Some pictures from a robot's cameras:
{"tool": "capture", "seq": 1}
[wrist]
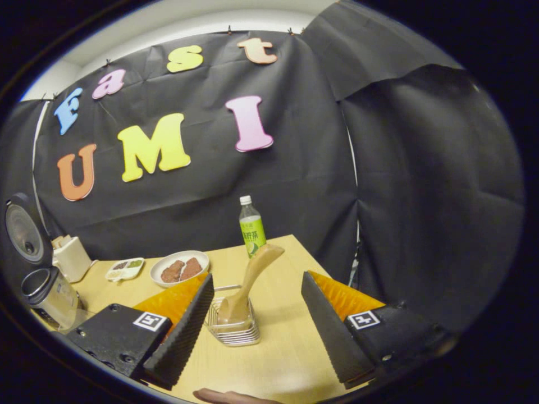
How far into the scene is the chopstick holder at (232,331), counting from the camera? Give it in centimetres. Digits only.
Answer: 19
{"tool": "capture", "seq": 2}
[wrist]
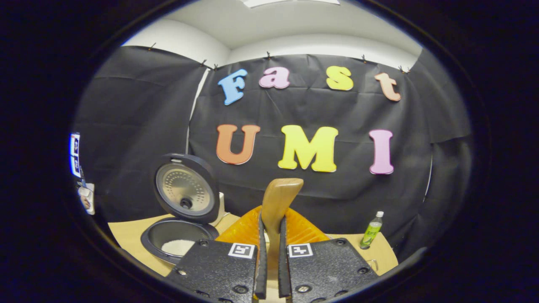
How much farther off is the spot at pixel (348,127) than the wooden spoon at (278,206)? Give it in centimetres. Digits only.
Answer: 60
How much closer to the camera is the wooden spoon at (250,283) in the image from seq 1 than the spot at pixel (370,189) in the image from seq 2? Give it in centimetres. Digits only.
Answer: 40
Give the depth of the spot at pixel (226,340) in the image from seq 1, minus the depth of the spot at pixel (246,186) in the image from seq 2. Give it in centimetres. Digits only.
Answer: -64
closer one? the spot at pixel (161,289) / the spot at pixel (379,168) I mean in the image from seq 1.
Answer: spot at pixel (161,289)
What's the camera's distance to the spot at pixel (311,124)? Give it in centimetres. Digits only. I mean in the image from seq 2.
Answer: 77
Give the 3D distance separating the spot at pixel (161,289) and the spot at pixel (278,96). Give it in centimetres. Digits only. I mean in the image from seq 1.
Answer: 96
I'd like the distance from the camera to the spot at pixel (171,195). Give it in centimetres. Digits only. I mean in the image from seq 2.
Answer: 32
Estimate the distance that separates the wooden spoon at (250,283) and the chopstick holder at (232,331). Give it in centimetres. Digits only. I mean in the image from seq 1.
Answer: 9
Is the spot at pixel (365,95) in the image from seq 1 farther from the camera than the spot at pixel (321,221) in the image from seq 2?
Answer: no
